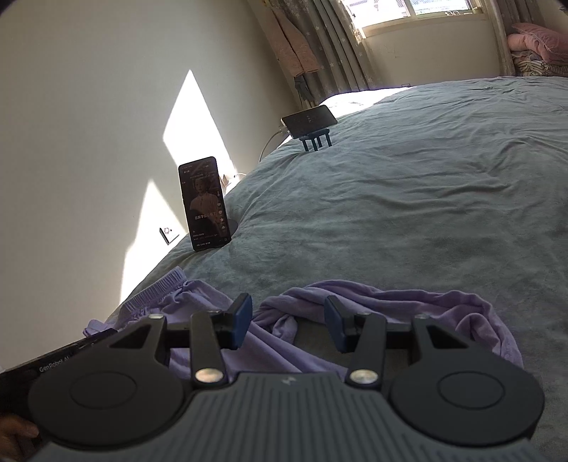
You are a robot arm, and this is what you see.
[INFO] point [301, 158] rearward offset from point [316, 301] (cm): 41.6
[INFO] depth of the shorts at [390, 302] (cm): 21.9
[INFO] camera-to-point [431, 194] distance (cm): 34.0
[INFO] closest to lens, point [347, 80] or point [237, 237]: point [237, 237]
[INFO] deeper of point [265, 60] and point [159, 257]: point [265, 60]
